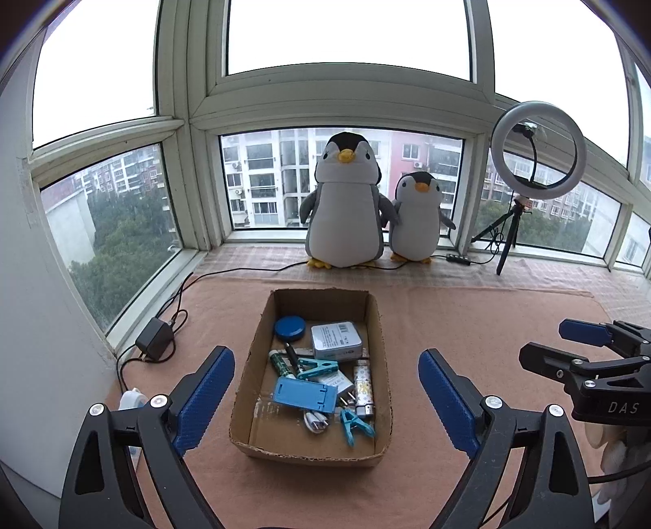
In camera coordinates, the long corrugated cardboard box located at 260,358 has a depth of 33.7cm.
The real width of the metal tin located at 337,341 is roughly 6.9cm.
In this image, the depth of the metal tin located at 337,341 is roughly 34.3cm.
